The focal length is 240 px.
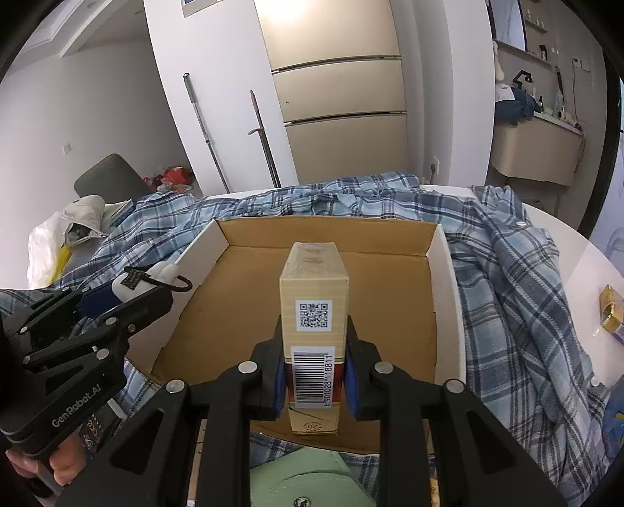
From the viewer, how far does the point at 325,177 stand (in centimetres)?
107.2

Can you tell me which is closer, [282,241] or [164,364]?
[164,364]

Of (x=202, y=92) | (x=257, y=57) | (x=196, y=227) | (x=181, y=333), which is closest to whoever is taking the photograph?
(x=181, y=333)

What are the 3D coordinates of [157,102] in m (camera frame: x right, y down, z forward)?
(-2.030, -2.085, 2.166)

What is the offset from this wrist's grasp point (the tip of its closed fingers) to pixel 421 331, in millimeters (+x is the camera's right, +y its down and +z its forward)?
(84, 18, 36)

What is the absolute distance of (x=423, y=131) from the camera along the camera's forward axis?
1.271 meters

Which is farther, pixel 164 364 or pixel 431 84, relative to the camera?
pixel 431 84

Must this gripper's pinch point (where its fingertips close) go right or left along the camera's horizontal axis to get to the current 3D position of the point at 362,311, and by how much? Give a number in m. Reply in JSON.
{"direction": "right", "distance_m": 0.040}

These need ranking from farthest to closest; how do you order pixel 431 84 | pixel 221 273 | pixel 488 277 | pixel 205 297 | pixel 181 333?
pixel 431 84
pixel 221 273
pixel 205 297
pixel 181 333
pixel 488 277

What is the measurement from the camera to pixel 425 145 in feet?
4.313

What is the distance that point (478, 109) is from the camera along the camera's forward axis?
0.745 m

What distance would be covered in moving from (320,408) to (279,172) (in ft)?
5.397

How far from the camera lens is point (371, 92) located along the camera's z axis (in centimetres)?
76.5

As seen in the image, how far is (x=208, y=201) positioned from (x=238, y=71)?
131.3 cm

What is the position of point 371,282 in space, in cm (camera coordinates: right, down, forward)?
(5.3, 2.0, 20.8)

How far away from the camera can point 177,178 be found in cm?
245.1

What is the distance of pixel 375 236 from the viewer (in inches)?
8.65

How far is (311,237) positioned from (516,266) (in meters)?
0.196

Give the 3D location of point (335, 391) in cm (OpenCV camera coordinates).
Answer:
(1.0, 5.6, 9.1)

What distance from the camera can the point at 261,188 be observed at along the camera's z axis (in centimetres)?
170.8

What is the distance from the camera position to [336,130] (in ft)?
2.977

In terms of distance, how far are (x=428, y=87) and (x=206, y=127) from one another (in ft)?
4.789

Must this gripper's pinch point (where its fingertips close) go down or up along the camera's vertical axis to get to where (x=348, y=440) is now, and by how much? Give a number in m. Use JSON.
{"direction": "down", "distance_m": 0.076}

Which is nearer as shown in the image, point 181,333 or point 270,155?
point 181,333

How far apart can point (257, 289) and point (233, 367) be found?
14.9cm

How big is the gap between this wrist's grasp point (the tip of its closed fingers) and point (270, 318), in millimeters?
80

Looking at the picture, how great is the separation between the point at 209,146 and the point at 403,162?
1.310 m
